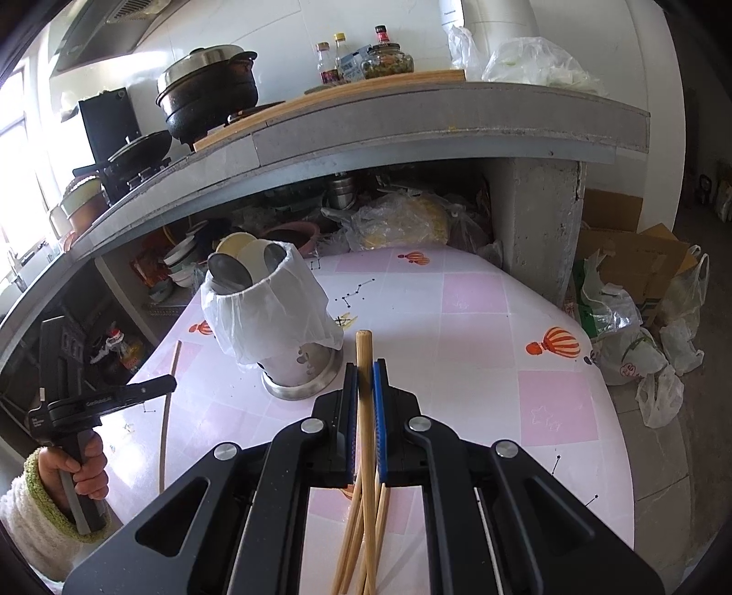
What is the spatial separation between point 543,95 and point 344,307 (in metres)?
0.432

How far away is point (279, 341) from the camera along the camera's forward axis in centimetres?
26.8

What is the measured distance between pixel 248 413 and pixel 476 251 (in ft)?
1.793

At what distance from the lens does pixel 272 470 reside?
60 mm

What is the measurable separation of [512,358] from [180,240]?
135.4 cm

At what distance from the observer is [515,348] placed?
314 mm

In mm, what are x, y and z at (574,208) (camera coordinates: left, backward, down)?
(-352, -350, -156)

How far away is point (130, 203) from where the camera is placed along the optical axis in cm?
47.0

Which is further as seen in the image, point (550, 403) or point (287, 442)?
point (550, 403)

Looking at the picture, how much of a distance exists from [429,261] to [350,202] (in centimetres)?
43.8

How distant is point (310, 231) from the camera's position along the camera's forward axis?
0.777m

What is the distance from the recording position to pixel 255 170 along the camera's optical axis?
0.381m

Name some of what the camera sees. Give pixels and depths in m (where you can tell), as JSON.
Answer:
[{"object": "cardboard box", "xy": [640, 298]}, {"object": "concrete counter", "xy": [411, 123], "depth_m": 0.298}, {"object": "holder", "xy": [298, 366], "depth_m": 0.316}]

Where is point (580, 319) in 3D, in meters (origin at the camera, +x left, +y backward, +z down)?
(-0.502, -0.506, 0.040)

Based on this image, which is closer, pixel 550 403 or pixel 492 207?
pixel 550 403

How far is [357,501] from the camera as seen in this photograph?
0.218 m

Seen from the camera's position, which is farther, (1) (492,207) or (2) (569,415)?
(1) (492,207)

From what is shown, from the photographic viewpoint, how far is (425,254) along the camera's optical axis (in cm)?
51.2
